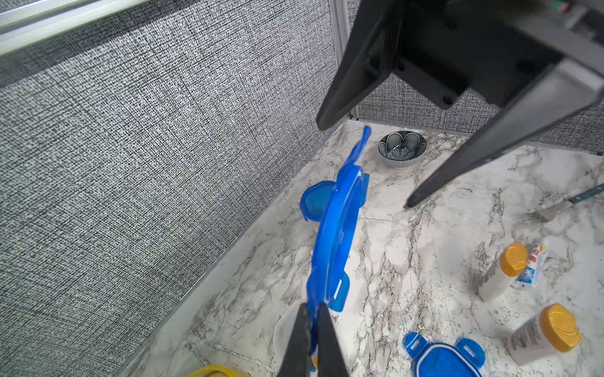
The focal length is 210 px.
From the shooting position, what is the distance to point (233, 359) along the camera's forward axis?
37.9cm

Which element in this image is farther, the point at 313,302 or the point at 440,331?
the point at 440,331

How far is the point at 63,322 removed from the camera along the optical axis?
0.391m

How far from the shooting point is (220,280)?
49.0 centimetres

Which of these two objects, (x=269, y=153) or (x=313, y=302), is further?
(x=269, y=153)

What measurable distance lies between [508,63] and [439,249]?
390mm

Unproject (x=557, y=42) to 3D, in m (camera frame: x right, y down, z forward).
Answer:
(0.095, -0.051, 0.077)

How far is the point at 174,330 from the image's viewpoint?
44.4 centimetres

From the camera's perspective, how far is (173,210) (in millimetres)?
469

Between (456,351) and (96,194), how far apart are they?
2.029ft

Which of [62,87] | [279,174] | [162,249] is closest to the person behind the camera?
[62,87]

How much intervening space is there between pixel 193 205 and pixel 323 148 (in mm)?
411

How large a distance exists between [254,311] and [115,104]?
420 mm

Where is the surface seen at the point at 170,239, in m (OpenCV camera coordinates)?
(-0.293, 0.108, 0.480)

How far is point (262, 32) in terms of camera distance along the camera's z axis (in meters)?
0.499

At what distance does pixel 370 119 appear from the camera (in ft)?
2.639

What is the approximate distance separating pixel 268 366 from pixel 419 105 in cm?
76.5

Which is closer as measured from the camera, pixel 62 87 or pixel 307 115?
pixel 62 87

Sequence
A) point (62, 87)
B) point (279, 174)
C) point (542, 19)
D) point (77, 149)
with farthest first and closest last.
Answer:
point (279, 174)
point (77, 149)
point (62, 87)
point (542, 19)

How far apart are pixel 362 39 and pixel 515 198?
0.514 metres

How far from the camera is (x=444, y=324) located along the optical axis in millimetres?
327

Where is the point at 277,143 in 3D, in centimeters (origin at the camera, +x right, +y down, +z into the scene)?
(-6.9, -12.2, 62.3)

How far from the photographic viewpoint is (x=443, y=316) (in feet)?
1.095
